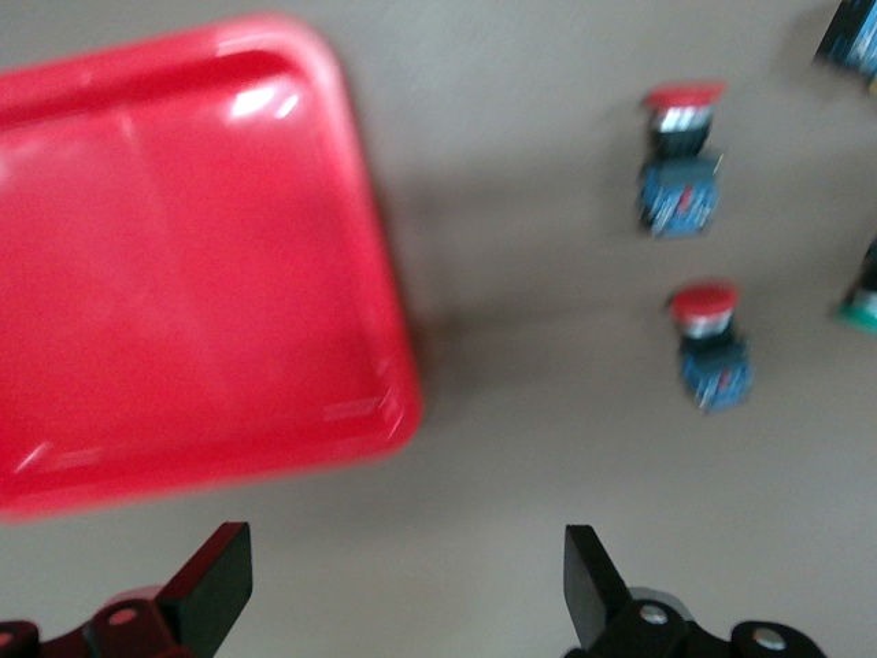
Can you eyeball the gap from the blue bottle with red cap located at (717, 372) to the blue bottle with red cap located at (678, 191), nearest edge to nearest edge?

3.9 cm.

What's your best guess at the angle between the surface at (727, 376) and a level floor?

4°.

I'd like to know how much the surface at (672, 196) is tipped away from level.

1°.

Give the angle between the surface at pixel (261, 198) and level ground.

1°.

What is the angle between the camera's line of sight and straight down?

21°.

